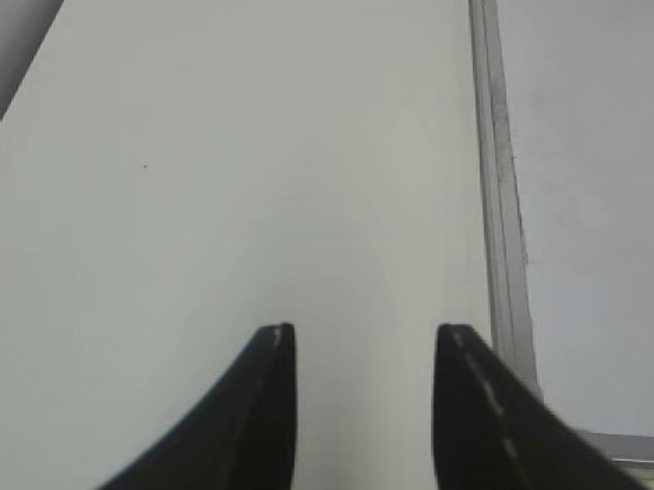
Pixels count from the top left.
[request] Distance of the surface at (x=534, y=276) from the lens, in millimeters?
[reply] 371 millimeters.
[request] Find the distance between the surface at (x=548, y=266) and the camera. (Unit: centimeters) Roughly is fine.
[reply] The camera is 38 centimeters from the surface at (x=548, y=266).
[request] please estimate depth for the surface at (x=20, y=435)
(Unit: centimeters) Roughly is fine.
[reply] Depth: 32 centimeters.
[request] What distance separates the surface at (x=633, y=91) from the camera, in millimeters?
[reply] About 460 millimeters from the camera.
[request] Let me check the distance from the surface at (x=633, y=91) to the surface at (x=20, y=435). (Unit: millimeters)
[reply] roughly 420 millimeters
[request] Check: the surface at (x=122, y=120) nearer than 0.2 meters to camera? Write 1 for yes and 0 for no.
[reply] 0
